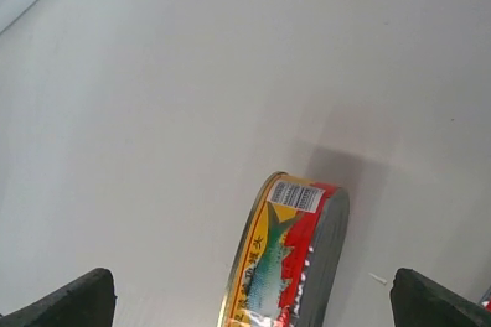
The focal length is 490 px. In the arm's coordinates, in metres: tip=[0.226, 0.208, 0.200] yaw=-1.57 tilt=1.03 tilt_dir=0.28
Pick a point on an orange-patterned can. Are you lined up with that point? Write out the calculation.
Orange-patterned can: pixel (274, 302)
Where the gripper would land if lowered vertically: (374, 268)
Offset right in the image ≈ -0.043 m
Offset up in the image ≈ -0.019 m
Image right, in the arm's axes = (cos(yaw), sin(yaw)) = (cos(-1.57), sin(-1.57)) = (0.001, -1.000)
Image up, in the arm's axes = (-sin(yaw), cos(yaw)) = (1.000, 0.001)
Move = offset right · image right + offset up · image up = -0.043 · (0.001, -1.000) + (-0.019) · (1.000, 0.001) = (-0.019, 0.043) m
Goal = tip + move = (0.226, 0.208) + (-0.019, 0.043) = (0.207, 0.251) m
Distance to move = √((-0.019)² + 0.043²) = 0.047 m
Lined up (within 0.02 m)? 0.047 ≥ 0.02, so no
